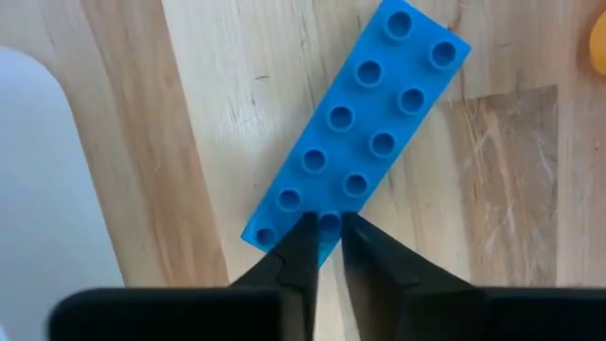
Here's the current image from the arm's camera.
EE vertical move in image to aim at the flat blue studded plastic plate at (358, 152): up
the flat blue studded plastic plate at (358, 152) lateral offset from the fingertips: right by 0.7 cm
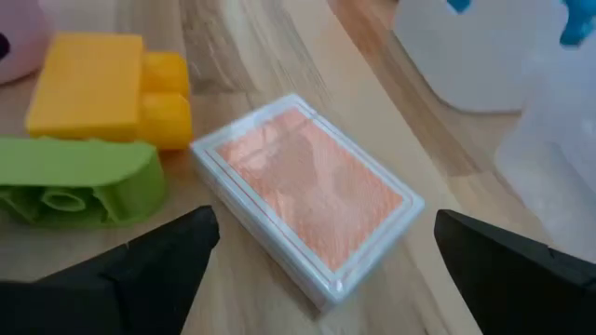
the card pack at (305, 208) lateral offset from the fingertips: left by 0.7 cm
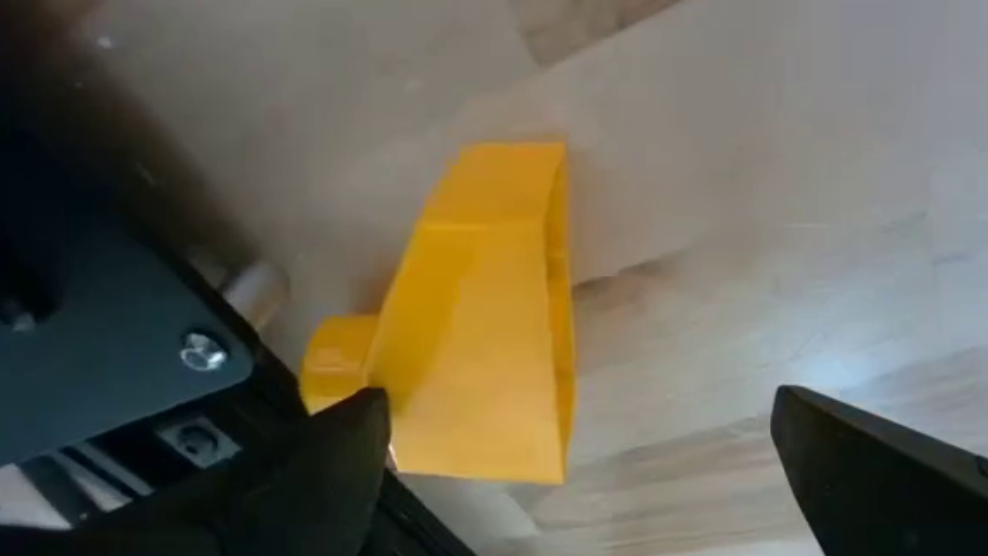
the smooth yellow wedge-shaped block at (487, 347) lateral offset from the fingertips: left by 1.9 cm
